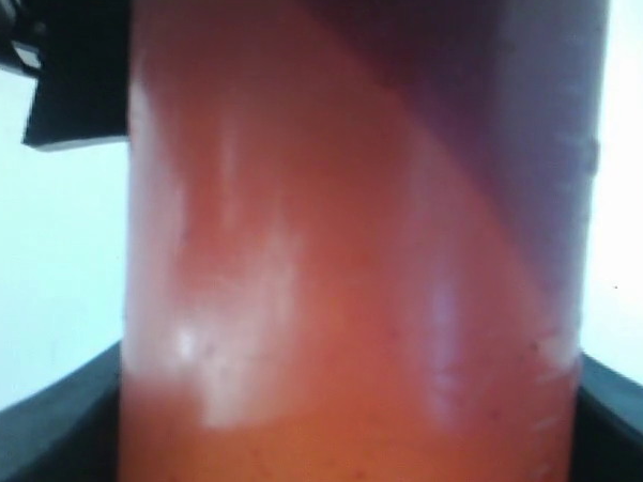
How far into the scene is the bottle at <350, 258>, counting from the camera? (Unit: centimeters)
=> 6.1cm
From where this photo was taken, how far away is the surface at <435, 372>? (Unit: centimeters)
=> 6.3cm
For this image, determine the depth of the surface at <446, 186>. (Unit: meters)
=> 0.061m
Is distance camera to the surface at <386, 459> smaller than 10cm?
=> yes
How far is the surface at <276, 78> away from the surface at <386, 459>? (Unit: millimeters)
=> 46mm
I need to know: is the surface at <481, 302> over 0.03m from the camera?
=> yes
